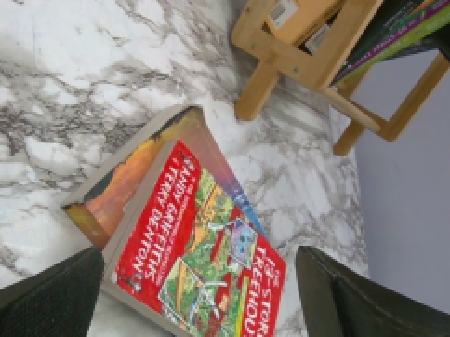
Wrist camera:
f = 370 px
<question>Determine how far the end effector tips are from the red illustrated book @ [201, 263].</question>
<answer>About 154 mm.</answer>
